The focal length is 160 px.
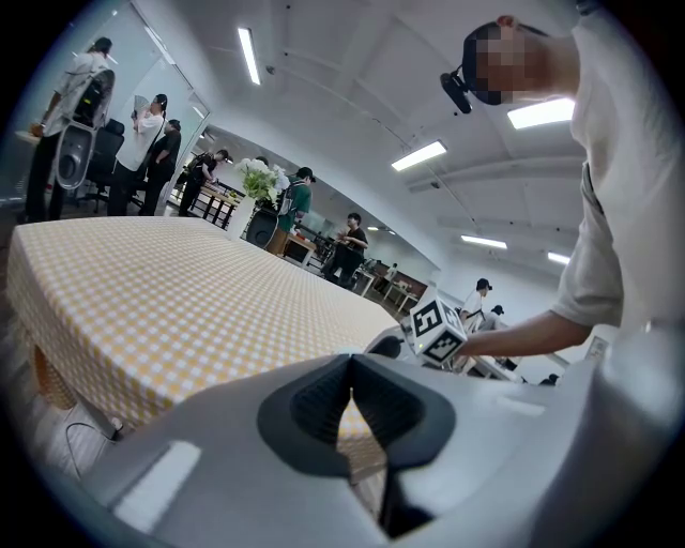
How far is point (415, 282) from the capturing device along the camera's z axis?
5.197 m

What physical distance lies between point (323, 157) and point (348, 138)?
2.534ft

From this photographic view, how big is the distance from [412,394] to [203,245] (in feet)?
2.033

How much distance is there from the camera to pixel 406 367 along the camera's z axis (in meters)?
0.080

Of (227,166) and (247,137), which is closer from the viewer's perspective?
(247,137)

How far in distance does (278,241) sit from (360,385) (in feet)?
6.136

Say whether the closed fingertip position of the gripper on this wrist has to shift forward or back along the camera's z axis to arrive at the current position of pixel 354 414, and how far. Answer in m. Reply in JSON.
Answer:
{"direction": "forward", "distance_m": 0.082}

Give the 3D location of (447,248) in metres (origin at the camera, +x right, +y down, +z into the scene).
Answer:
(3.423, -0.801, 4.879)

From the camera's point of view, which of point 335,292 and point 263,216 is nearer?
point 335,292

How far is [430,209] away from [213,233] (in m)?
5.016

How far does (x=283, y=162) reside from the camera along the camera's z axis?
3.418 m

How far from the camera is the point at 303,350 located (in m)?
0.279

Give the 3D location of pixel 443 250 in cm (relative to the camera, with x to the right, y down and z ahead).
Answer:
(322.5, -71.6, 484.6)

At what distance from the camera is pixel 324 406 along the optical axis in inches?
2.93

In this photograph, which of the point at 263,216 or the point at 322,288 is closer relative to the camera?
the point at 322,288

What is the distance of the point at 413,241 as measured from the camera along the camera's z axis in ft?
14.471

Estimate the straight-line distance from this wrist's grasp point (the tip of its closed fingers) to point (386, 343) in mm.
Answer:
226

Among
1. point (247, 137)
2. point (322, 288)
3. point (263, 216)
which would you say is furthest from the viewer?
point (247, 137)

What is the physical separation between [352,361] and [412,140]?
3.815 meters

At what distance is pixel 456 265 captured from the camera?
14.942 ft

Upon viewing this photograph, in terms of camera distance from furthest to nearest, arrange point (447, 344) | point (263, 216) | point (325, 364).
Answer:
point (263, 216) > point (447, 344) > point (325, 364)

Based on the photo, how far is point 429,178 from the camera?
308.6cm

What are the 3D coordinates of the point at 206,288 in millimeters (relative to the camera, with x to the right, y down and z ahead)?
(-280, 32, 262)

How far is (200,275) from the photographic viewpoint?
0.283 m

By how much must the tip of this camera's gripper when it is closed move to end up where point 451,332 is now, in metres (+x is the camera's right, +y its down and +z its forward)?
(0.143, 0.033, 0.091)

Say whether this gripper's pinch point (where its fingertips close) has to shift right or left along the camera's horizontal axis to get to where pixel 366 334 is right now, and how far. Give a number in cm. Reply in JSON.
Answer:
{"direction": "right", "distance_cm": 5.9}

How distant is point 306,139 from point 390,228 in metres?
2.986
